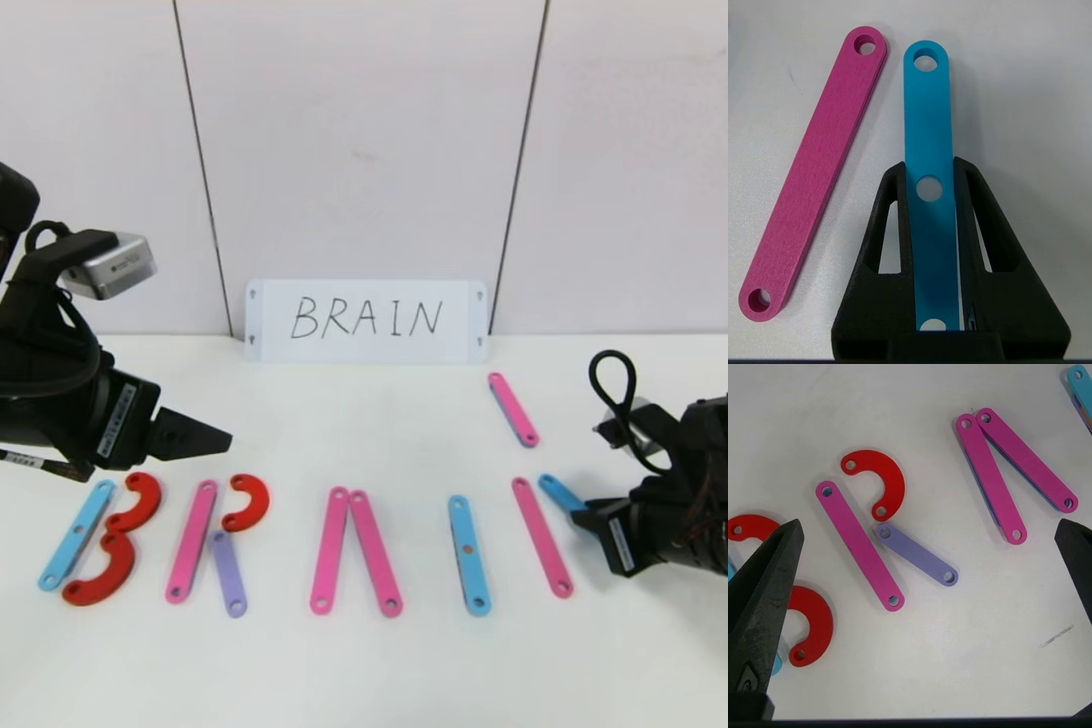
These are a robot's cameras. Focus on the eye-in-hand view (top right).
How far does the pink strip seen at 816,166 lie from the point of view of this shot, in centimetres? 13.5 centimetres or so.
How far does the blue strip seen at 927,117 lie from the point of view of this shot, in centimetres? 12.9 centimetres or so.
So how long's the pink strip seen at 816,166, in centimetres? Looks like 12.8 centimetres.
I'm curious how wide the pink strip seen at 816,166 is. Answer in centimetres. 2.0 centimetres, roughly.
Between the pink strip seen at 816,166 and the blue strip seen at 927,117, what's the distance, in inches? ~1.9 inches
